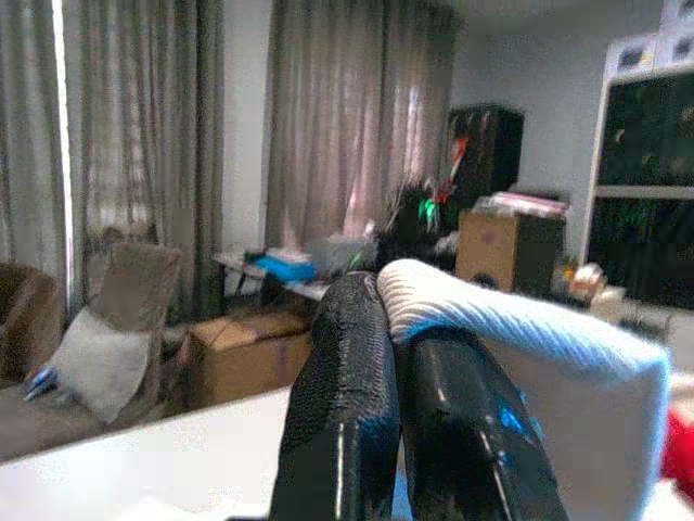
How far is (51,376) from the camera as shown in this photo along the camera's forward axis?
3.558 ft

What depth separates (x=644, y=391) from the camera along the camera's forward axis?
0.074 meters

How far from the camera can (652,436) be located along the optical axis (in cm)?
7.9

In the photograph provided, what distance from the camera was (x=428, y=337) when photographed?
0.069 metres

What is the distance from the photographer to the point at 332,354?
66 mm

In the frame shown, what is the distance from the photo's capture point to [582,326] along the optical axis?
0.073 metres

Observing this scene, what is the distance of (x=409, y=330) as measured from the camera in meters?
0.072

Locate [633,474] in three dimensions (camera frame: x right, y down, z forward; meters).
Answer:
(0.054, 0.040, 0.082)

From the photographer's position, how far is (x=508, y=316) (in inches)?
2.84

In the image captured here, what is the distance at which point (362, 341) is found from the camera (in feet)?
0.221

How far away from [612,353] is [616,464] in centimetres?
2.7

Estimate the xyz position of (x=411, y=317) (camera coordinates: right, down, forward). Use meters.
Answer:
(0.010, 0.009, 0.073)

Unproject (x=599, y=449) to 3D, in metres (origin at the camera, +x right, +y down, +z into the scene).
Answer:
(0.047, 0.035, 0.082)

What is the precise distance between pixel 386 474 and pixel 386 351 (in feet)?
0.056
